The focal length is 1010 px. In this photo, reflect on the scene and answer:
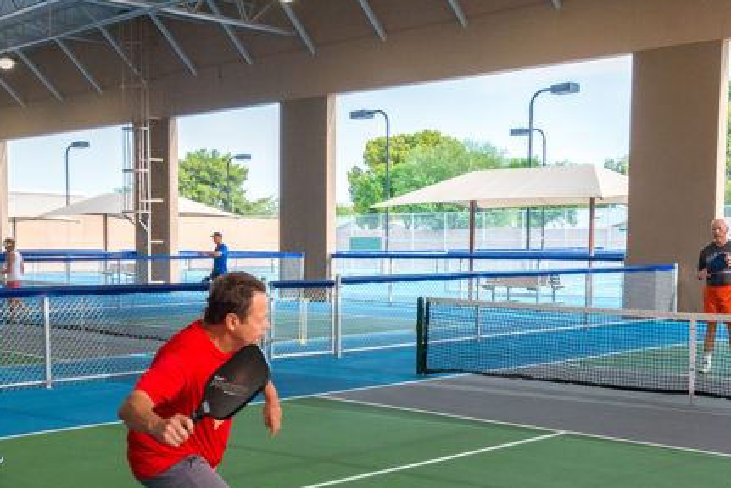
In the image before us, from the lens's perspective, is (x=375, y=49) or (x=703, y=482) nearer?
(x=703, y=482)

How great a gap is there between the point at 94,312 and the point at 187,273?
20.6m

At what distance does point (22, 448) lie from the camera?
8.85 metres

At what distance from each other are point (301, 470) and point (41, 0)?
22802mm

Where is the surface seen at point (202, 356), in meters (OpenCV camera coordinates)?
(-0.63, 0.45, 4.02)

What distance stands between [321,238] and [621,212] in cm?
3033

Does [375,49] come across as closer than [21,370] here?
No

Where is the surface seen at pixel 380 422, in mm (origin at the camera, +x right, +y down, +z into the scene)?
(162, 1762, 9835)

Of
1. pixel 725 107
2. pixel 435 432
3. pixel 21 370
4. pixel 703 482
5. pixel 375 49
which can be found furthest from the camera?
pixel 375 49

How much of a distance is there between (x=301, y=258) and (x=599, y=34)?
9.24 meters

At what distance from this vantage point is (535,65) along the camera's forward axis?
21587 mm

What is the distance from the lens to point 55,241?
169 feet

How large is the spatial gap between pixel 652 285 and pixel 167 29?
17.3m

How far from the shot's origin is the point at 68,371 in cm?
1370

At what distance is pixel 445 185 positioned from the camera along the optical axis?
2613cm

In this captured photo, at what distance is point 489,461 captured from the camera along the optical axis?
26.3ft

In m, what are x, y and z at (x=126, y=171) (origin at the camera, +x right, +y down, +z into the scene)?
(-7.08, -2.09, 31.36)

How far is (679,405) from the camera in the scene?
1064 centimetres

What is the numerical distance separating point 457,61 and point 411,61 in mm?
1375

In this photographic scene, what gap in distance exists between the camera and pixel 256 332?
4.05m

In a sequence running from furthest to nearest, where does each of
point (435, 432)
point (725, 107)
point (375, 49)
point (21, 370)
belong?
1. point (375, 49)
2. point (725, 107)
3. point (21, 370)
4. point (435, 432)

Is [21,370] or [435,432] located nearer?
[435,432]

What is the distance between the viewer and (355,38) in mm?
25279
